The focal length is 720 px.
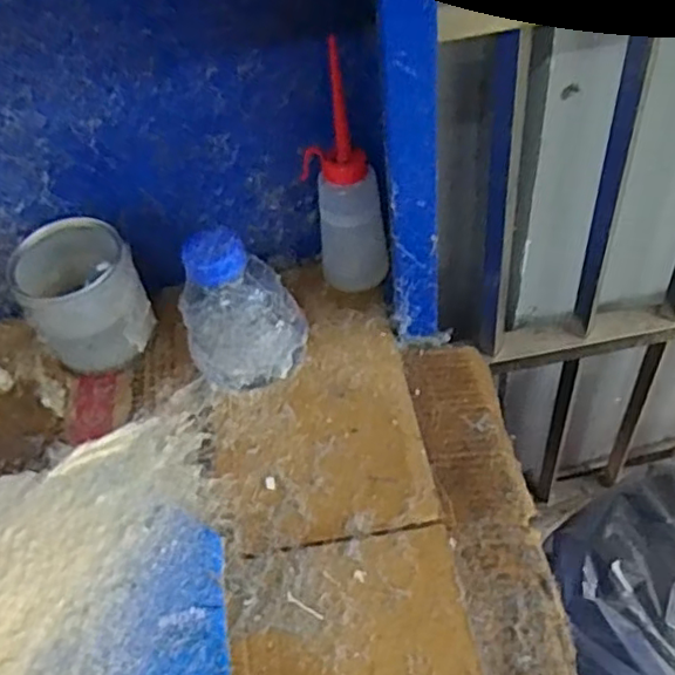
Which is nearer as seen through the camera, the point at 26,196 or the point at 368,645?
the point at 368,645

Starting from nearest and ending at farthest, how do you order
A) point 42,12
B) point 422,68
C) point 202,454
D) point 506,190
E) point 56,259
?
point 422,68, point 42,12, point 202,454, point 56,259, point 506,190

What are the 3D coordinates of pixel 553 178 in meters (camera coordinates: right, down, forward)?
(0.201, -0.147, 0.667)

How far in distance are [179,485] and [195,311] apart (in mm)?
116

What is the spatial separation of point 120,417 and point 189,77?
0.24 meters

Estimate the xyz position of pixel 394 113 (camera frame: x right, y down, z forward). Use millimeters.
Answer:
(32, -125, 398)

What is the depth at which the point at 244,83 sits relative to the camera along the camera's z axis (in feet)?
1.58

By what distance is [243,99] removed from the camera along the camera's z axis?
489mm

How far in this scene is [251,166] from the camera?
1.734 feet

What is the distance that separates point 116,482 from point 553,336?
1.628 ft

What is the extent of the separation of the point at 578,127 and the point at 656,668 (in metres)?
0.45

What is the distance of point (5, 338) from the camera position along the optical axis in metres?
0.57

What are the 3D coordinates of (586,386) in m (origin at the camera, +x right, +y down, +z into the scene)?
(0.331, 0.065, 0.956)

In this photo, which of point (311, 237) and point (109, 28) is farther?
point (311, 237)

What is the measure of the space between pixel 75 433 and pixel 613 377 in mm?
699

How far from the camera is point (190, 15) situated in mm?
442

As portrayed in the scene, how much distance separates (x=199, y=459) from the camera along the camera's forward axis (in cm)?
48.5

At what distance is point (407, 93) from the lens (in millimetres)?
391

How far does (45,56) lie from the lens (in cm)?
44.4

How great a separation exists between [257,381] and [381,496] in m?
0.12

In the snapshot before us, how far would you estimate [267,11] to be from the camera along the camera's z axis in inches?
17.55

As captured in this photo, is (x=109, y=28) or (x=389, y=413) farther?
(x=389, y=413)

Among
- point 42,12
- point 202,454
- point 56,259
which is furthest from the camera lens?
point 56,259
